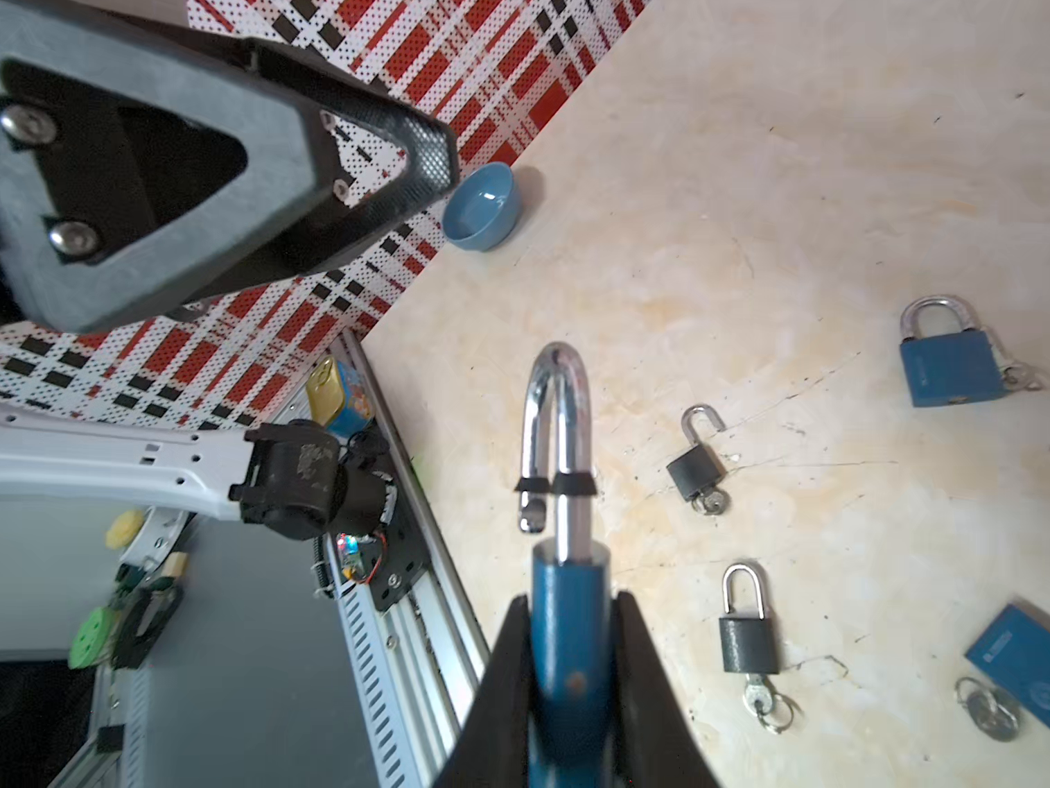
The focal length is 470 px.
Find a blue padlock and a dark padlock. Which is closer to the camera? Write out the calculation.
Blue padlock: pixel (954, 373), depth ~ 28.2 cm
Dark padlock: pixel (695, 471), depth ~ 34.3 cm
Compare the depths: 28.2 < 34.3
Closer to the camera: blue padlock
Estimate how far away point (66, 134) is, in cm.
9.9
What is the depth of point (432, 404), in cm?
54.4
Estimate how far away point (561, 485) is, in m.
0.08
